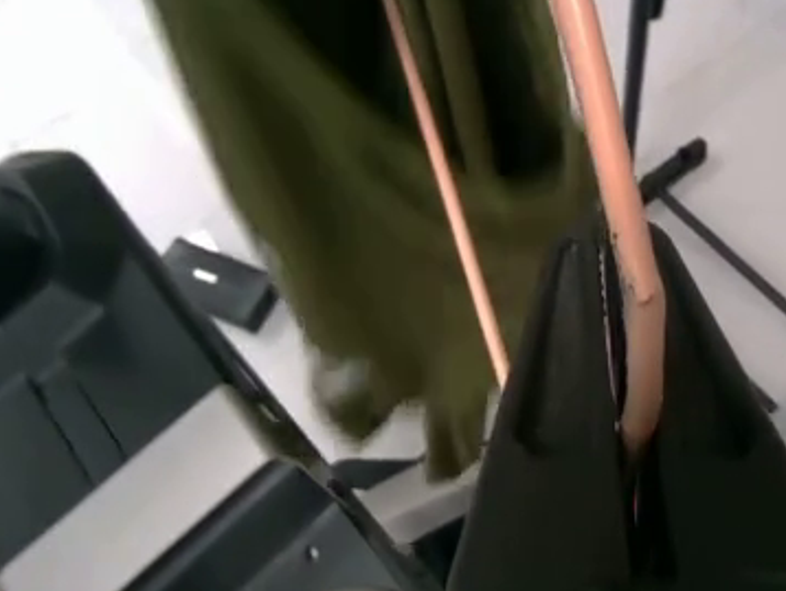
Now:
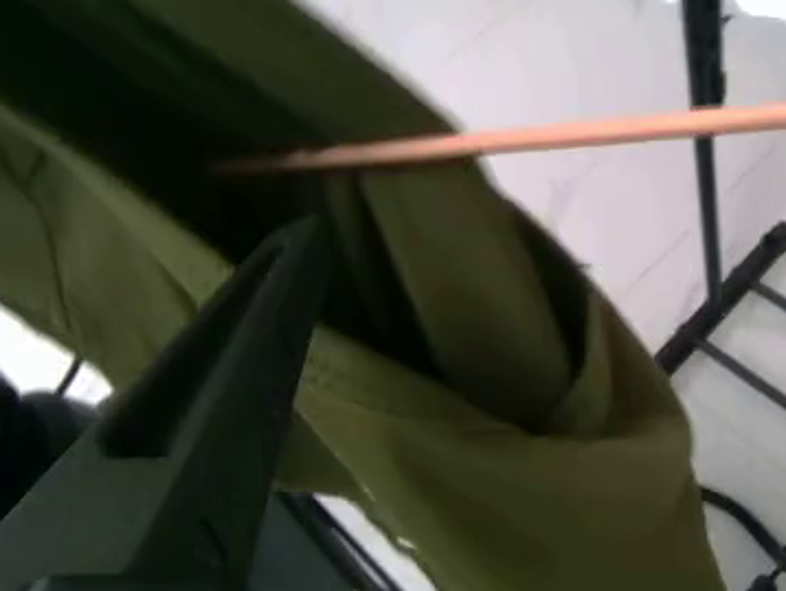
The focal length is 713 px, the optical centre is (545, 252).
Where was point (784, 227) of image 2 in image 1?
[701, 145]
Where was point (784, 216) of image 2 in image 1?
[703, 133]
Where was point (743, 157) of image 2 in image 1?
[674, 69]
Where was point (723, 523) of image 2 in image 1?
hidden
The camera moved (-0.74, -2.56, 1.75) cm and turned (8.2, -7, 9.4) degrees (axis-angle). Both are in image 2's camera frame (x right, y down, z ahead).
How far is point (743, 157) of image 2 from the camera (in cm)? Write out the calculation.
Same point in image 1: (674, 69)
Lens distortion: small
Corrected for the turn = (674, 69) rotated by (-8.2, 7, -9.4) degrees = (737, 145)
Disparity in y = 145 − 157 = -12 px
Pixels from centre = 145 − 252 = -107 px
Depth = (focal length × move down − pixels from centre × move ahead) / disparity = (713 × (-2.56) − (-107) × 1.75) / (-12) = (-1825.28 − (-187.25)) / (-12) = -1638.03 / (-12) = 136.5 cm
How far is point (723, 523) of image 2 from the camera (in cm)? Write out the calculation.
Same point in image 1: hidden, so can't triangulate
Depth by eye ≈ 102.4 cm
